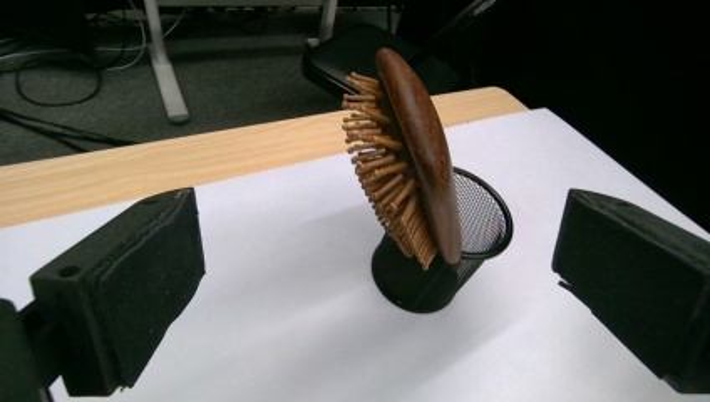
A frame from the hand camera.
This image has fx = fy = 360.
Estimate the extra distance from the camera to the spot at pixel (419,297) compared with the spot at pixel (64,324). (in mm) Use a full sentence.
Compared with the spot at pixel (64,324), the spot at pixel (419,297) is farther from the lens by 241 mm.

Estimate the extra distance from the camera to the spot at pixel (226,52) compared with the spot at pixel (411,272). (in mm) Use a full sentence.
Compared with the spot at pixel (411,272), the spot at pixel (226,52) is farther from the lens by 1423 mm.

Estimate the extra distance from the camera to the spot at pixel (241,292) compared with the spot at pixel (379,200). (in mm) Use a full sentence.
Compared with the spot at pixel (379,200), the spot at pixel (241,292) is farther from the lens by 139 mm.

Length of the straight line joining the spot at pixel (411,272) and the spot at pixel (379,200), in mm? Use a full sentence.
The distance separating the spot at pixel (411,272) and the spot at pixel (379,200) is roughly 142 mm.

Measure how far the spot at pixel (64,324) and the spot at pixel (419,297) are from each other. (in mm) Use a full sentence.
The distance separating the spot at pixel (64,324) and the spot at pixel (419,297) is roughly 267 mm.

For this image, determine the depth of the spot at pixel (235,369). (in mm) Use a full sentence.
The range from the camera to the spot at pixel (235,369) is 258 mm.

